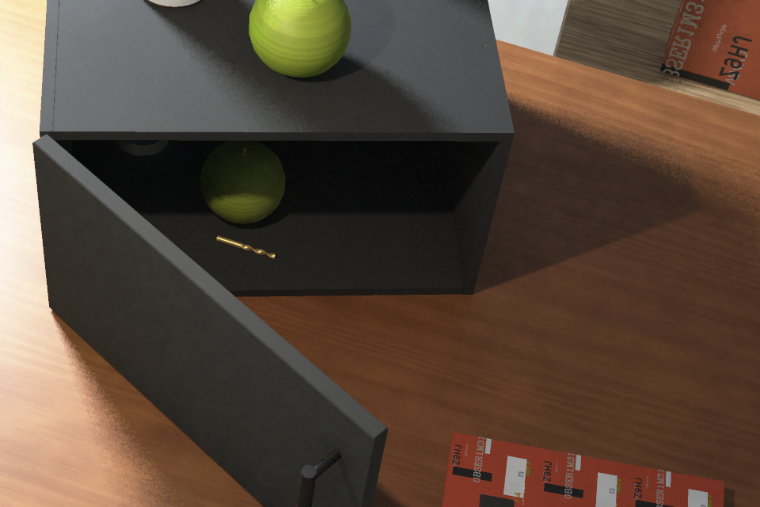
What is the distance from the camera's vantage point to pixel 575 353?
4.524 feet

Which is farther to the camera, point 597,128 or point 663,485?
point 597,128

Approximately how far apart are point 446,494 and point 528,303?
22.9 cm

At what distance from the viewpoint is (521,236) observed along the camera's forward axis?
4.784ft

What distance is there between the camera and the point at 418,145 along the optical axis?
1504mm

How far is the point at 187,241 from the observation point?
1.399 m

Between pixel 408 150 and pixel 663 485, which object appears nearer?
pixel 663 485

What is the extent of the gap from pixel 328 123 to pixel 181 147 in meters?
0.286

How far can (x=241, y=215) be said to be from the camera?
1.380 meters

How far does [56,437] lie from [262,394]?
0.231 metres

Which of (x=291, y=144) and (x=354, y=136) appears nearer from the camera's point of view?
(x=354, y=136)

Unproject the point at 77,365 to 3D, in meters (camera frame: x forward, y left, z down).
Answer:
(1.314, 0.259, 0.096)

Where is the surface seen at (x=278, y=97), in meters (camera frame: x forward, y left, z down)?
(1.236, 0.082, -0.126)

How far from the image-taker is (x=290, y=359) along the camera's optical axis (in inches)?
42.48

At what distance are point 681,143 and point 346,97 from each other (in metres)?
0.458

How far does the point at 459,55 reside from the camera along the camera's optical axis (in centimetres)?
129.0

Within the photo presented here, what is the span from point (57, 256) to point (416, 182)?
0.371 metres

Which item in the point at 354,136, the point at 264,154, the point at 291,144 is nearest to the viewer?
the point at 354,136

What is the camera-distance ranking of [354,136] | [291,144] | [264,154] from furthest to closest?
[291,144], [264,154], [354,136]

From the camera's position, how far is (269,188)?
4.515 ft

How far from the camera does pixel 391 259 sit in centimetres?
141.1

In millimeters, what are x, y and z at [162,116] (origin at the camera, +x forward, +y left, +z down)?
(1210, 172, -109)

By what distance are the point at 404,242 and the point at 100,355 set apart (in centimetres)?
30.0
